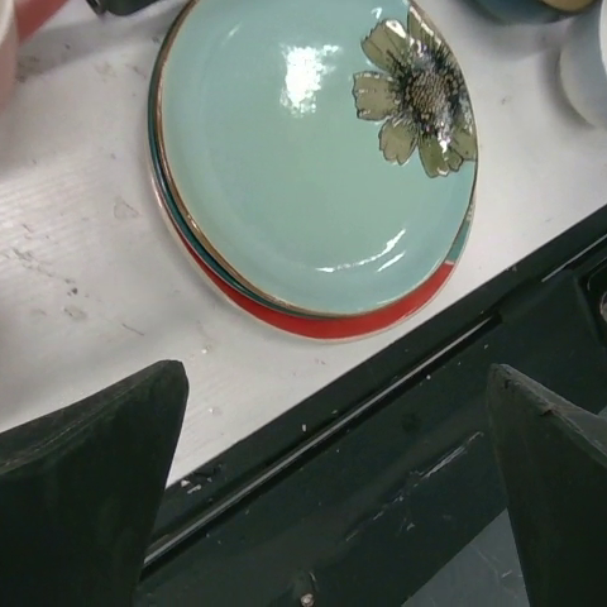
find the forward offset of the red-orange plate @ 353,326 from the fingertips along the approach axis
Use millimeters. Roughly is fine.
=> 118 mm.
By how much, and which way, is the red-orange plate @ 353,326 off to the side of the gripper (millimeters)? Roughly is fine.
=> Right 4 mm.
